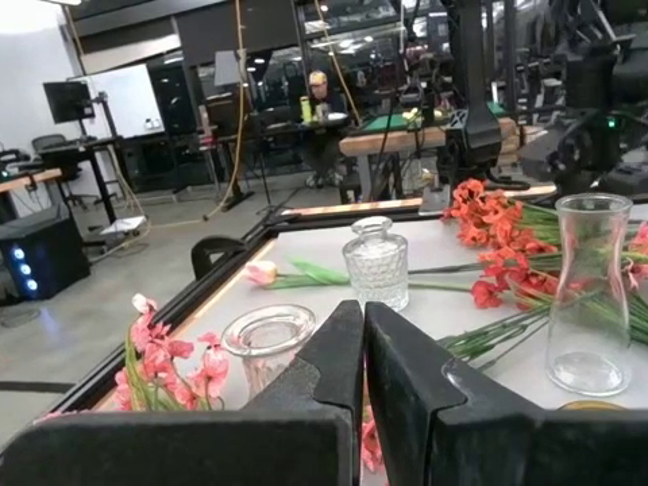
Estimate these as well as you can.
What's the spatial distance between the spot at 640,367 and the spot at 145,178?
[A] 1186 cm [B] 1719 cm [C] 818 cm [D] 564 cm
[D]
Has the spot at 70,239 got more than 800 cm of space between it and the camera?
[A] No [B] Yes
[A]
Straight-line distance, the spot at 332,199 to the spot at 573,101?
[A] 541 cm [B] 365 cm
[B]
If I'm looking through this camera, how far away is the spot at 227,394?
[A] 187 cm [B] 41 cm [C] 398 cm [D] 88 cm
[B]
Estimate the camera's range to the spot at 520,215.
[A] 47 cm [B] 27 cm
[A]
